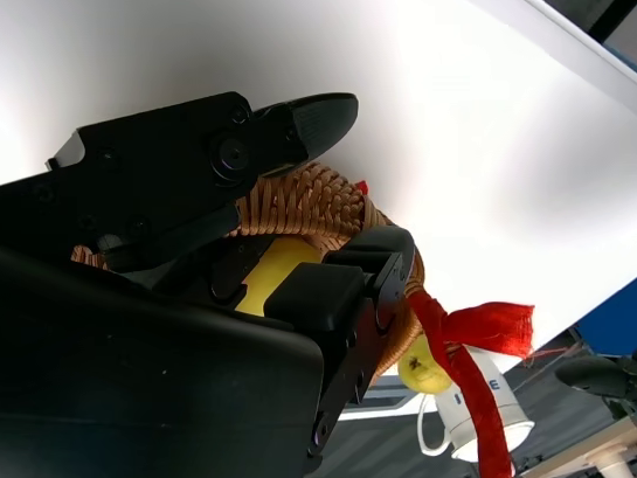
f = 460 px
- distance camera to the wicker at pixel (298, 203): 15 cm
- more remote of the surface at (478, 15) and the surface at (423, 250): the surface at (423, 250)
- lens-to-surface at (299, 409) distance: 8 cm
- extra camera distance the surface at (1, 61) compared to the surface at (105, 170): 10 cm
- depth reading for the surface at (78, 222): 7 cm
